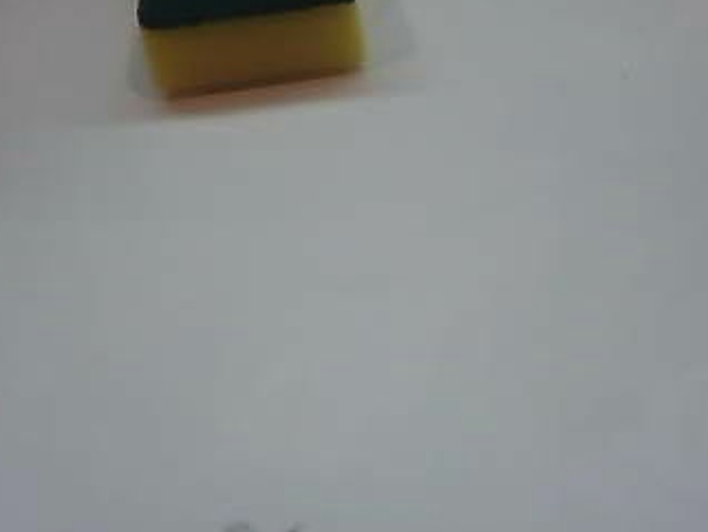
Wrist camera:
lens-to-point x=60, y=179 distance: 0.307 m
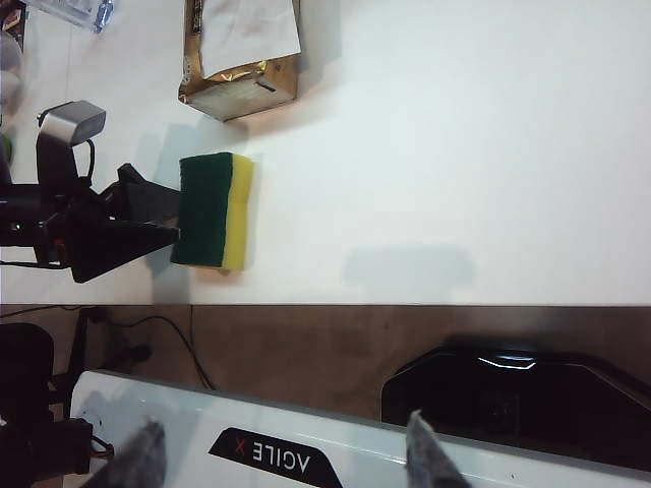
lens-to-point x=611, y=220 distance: 0.253 m
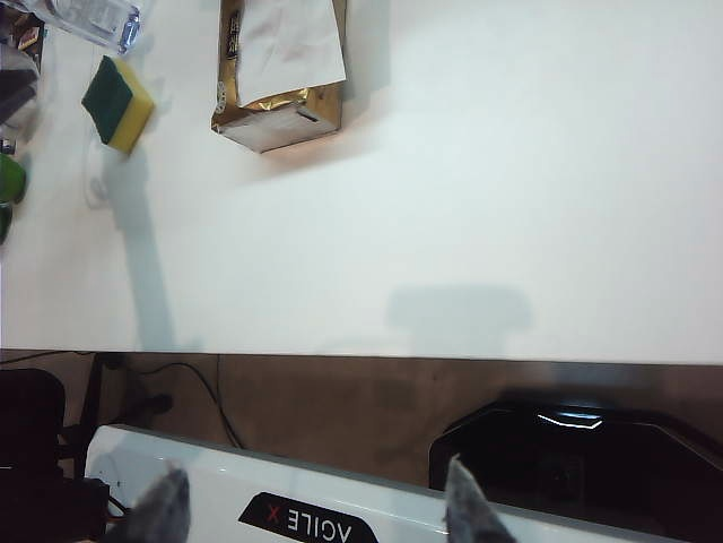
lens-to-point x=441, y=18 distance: 0.363 m
